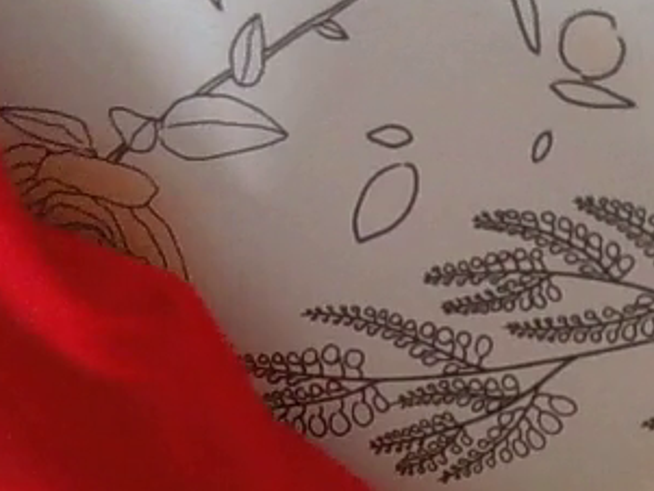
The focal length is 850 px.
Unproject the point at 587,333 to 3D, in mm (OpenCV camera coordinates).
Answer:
(25, 8, 79)

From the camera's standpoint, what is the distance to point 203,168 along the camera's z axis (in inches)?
3.32

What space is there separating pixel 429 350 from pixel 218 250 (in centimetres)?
2.3

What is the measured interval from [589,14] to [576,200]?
0.02 m

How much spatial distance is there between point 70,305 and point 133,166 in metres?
0.01

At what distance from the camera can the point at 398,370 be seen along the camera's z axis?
3.34 inches

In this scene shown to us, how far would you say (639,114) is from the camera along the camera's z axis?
0.07m

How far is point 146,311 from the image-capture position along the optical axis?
86 millimetres

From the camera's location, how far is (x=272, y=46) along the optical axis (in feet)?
0.26

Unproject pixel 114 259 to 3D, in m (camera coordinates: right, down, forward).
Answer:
(-0.020, 0.002, 0.088)

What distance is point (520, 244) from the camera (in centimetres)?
7.9

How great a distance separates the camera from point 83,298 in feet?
0.28

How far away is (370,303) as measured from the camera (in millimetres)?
84

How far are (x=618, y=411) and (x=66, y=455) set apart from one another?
56 mm

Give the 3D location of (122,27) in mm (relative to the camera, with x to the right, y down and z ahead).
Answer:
(-18, -20, 83)

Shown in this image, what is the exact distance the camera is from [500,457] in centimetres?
8.4
